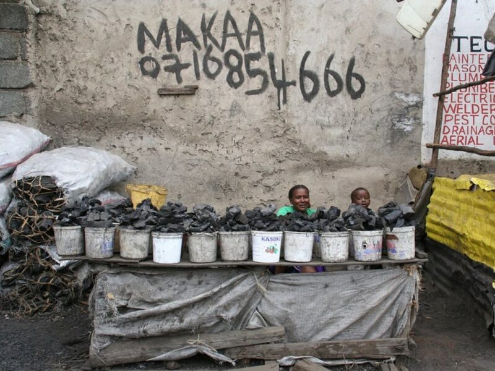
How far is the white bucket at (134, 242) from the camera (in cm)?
356.1
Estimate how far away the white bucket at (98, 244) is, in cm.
356.1
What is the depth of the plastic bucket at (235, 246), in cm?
354.9
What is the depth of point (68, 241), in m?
3.637
